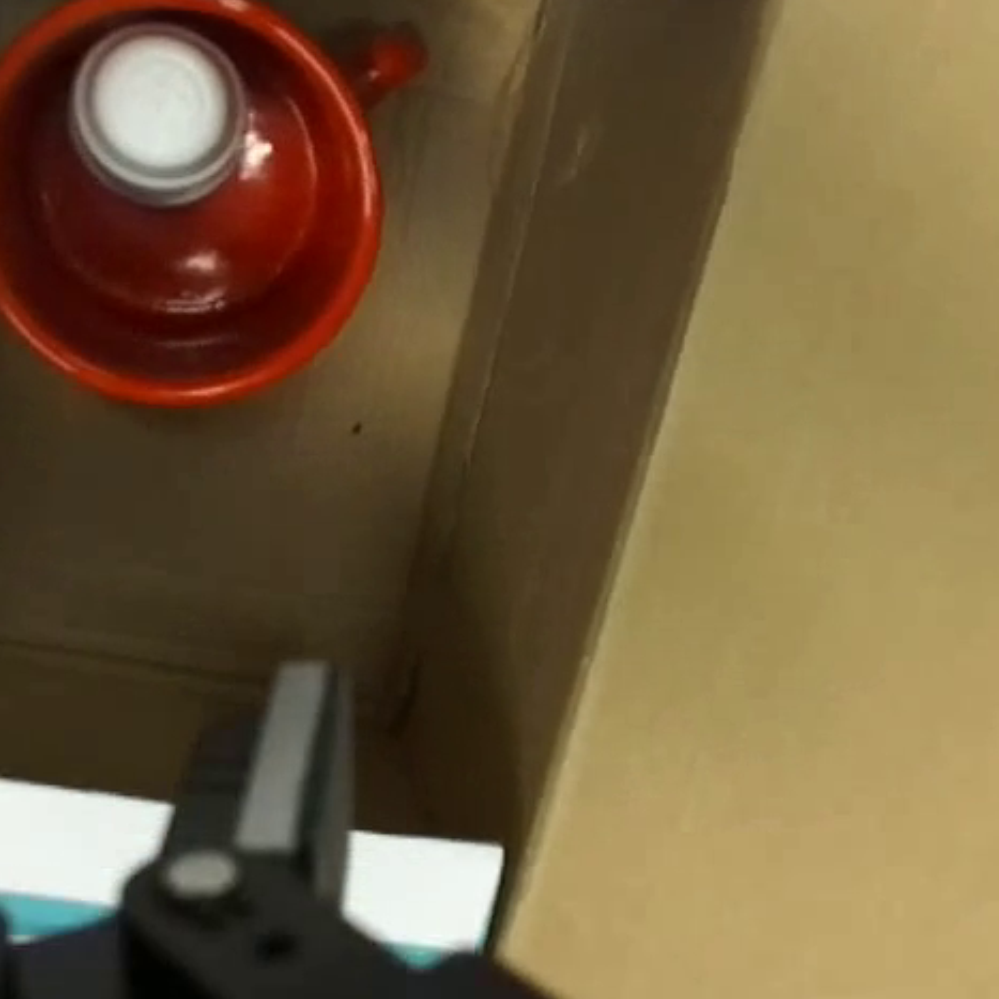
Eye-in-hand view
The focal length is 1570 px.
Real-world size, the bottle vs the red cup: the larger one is the red cup.
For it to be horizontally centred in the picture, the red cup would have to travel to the right.
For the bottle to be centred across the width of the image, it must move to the right.
